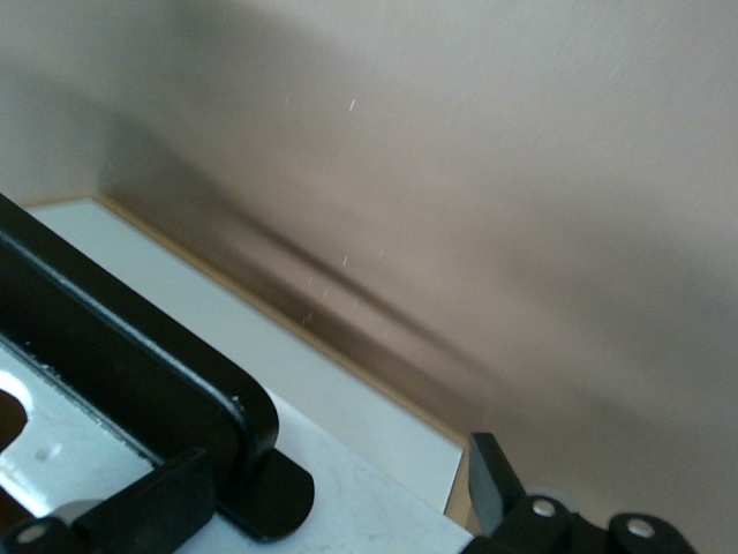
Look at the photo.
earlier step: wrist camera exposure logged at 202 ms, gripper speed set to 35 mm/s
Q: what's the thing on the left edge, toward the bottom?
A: a long black bar-like part with a rounded end
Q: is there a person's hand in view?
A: no
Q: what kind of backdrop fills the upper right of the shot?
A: It's a plain, pale greyish-beige surface with soft shadows across it.
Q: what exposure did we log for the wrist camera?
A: 202 ms
Q: Quick one: depth of the spot at column 637, row 144?
A: Looks like 200 millimeters.
